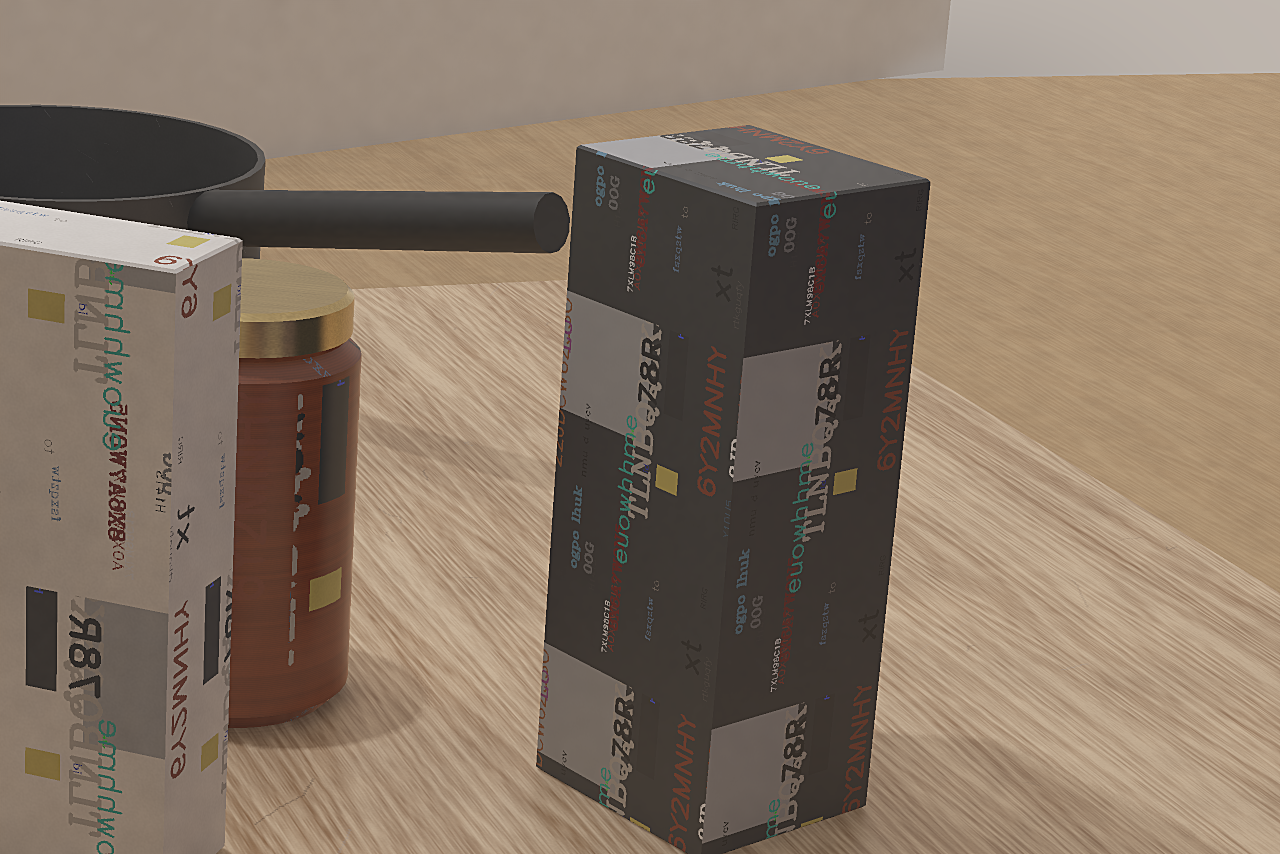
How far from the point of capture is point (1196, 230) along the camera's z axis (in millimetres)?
5024

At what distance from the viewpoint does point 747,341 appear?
781 mm

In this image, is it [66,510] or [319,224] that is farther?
[319,224]

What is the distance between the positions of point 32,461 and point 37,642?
0.165 ft

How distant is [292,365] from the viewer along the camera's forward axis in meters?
0.860

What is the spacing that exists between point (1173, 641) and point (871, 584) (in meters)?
0.212

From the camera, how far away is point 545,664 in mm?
869

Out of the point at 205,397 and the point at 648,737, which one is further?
the point at 648,737

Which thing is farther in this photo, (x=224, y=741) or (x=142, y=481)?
(x=224, y=741)

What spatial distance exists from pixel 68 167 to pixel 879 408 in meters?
0.557

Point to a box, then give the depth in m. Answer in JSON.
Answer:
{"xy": [727, 479], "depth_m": 0.794}

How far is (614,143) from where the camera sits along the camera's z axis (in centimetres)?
82.6

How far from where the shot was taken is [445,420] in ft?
3.915

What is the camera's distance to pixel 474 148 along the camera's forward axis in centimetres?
523.1

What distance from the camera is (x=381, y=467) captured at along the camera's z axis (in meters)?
1.132

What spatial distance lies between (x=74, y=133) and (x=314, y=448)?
1.460 feet

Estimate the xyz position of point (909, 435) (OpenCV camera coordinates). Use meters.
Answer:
(0.112, 0.004, 1.218)

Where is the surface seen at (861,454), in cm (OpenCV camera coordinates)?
(6.2, 0.8, 82.5)
